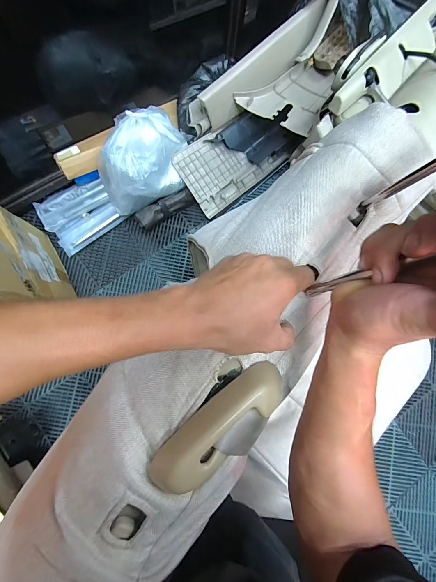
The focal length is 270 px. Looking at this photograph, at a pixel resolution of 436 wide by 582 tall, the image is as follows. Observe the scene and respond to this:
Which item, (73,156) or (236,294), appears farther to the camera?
(73,156)

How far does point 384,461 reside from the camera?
3.088 ft

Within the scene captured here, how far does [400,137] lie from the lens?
12.73 inches

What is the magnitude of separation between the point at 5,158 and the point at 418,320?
4.343 feet

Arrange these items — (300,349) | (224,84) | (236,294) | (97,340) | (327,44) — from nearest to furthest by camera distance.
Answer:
(97,340) < (236,294) < (300,349) < (224,84) < (327,44)

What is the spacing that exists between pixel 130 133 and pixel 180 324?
2.611 ft

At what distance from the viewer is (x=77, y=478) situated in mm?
267

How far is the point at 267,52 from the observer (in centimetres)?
85.8

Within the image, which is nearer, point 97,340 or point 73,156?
point 97,340

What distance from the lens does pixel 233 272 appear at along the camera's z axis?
228 mm

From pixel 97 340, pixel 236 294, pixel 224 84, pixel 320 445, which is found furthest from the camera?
pixel 224 84

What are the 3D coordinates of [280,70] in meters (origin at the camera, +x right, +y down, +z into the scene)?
(0.209, -0.735, 0.900)

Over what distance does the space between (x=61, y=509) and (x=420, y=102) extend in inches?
38.24

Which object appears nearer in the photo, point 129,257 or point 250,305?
point 250,305

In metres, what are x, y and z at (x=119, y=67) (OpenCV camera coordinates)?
(-0.319, -0.725, 0.873)

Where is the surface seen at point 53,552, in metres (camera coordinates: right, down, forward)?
(-0.149, 0.237, 0.244)

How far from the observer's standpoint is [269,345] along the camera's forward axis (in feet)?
0.788

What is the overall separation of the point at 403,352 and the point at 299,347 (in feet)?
2.148

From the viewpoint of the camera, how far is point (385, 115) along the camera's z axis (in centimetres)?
32.9

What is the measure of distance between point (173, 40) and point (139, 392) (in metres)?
1.148

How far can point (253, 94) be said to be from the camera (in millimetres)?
894

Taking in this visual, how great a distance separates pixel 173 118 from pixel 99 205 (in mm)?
392

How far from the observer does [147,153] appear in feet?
2.601
